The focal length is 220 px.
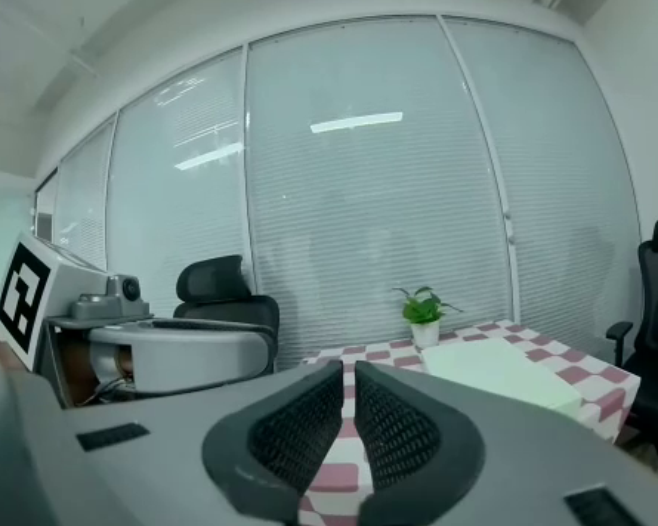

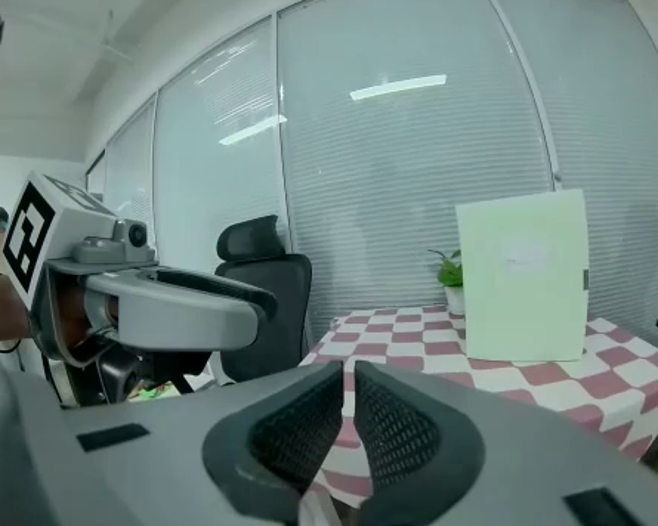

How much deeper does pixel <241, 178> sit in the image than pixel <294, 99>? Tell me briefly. The gap is 0.151 m.
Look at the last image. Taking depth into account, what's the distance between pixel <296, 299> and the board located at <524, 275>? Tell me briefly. 0.715 m
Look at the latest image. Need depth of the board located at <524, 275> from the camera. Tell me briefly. 0.326 m, roughly.
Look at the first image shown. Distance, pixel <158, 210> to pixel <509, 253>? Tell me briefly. ~1.717 m
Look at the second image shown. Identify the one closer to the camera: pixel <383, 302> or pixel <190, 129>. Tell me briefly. I'd say pixel <383, 302>.
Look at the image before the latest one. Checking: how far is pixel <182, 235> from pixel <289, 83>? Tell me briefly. About 0.920 m apart.
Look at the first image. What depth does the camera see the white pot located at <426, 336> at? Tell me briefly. The white pot located at <426, 336> sits about 0.706 m away.
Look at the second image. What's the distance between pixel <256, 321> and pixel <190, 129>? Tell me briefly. About 1.587 m, straight-line.
